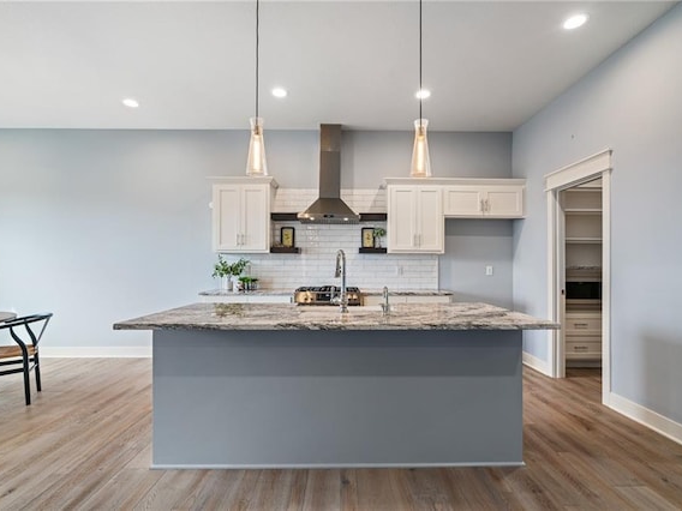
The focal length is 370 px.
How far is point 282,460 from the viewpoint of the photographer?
218 centimetres

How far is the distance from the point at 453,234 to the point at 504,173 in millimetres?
1098

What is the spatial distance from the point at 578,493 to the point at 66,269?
5.79 metres

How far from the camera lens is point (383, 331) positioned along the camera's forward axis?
2.18 m

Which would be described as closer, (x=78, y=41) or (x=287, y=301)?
(x=78, y=41)

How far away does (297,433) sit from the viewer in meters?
2.18

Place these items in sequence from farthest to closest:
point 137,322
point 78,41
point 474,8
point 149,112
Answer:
point 149,112, point 78,41, point 474,8, point 137,322

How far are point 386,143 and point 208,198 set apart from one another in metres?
2.47

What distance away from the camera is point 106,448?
246 cm

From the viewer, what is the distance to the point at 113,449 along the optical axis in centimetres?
244

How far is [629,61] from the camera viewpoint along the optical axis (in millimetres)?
2852

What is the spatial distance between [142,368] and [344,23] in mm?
4142

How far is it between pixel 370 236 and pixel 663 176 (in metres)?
2.97

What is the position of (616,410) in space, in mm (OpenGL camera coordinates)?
(2282, -1286, -2978)

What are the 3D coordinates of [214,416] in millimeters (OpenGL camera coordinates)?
(-747, -955, -2187)

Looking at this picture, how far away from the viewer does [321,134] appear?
464 centimetres

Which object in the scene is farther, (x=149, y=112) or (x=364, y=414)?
(x=149, y=112)

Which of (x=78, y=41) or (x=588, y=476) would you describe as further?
(x=78, y=41)

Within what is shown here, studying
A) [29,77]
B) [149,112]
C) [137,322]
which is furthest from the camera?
[149,112]

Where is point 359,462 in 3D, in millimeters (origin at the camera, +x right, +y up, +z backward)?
(113, -1231, -2176)

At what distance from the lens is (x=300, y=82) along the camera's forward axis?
356cm

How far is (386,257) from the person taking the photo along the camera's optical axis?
191 inches

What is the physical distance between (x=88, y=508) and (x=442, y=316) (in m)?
2.08
